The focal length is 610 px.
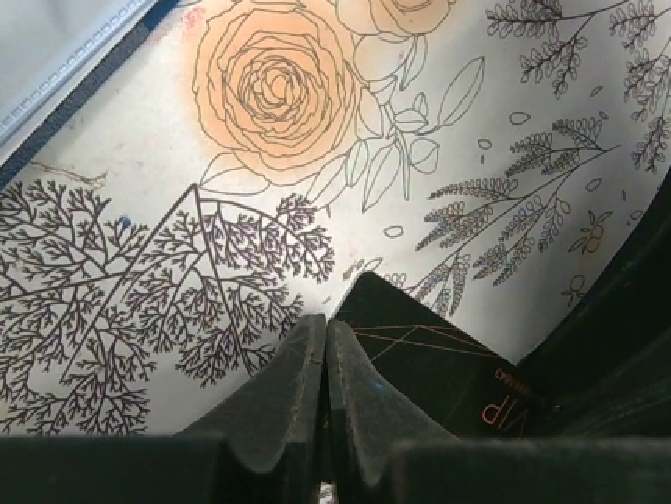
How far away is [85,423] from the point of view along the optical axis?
0.430ft

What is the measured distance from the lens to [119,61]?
0.370 feet

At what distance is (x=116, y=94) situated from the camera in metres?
0.120

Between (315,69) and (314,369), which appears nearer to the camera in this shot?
(314,369)

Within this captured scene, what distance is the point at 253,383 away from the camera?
99 mm

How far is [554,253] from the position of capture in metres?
0.183

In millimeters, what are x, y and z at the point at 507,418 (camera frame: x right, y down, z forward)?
(52, 51, 184)

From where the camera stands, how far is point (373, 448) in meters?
0.072

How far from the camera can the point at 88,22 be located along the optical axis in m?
0.105

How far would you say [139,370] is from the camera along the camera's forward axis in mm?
134

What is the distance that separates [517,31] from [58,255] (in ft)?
0.406

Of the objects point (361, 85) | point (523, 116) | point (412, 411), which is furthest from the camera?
point (523, 116)

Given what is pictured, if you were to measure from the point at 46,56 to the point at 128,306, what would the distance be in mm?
52

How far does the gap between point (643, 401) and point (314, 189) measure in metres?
0.089

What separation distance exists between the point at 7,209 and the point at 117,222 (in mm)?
20

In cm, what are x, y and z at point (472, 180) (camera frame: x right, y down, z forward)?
(3.6, -1.9, 16.3)

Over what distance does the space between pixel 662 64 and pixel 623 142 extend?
0.027 metres

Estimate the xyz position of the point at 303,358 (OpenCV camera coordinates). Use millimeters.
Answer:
(-6, 19, 111)

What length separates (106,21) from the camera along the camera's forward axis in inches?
4.18

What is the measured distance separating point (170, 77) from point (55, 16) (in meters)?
0.026

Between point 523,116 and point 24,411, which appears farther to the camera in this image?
point 523,116

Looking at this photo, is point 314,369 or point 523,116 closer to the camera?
point 314,369

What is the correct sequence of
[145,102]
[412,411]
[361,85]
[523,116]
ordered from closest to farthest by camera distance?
1. [412,411]
2. [145,102]
3. [361,85]
4. [523,116]
